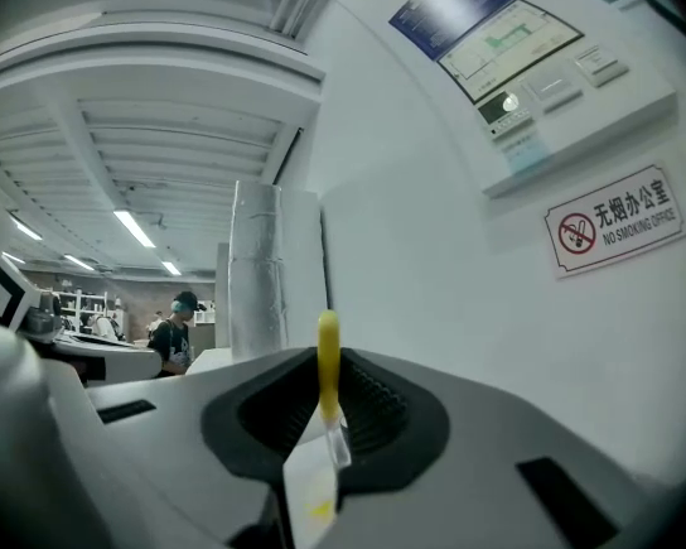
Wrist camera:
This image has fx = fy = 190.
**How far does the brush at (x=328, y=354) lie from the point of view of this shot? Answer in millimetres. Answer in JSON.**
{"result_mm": 101}

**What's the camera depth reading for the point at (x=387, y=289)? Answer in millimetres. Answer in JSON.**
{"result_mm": 527}

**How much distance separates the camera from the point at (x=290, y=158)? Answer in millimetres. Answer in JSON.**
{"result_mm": 1333}

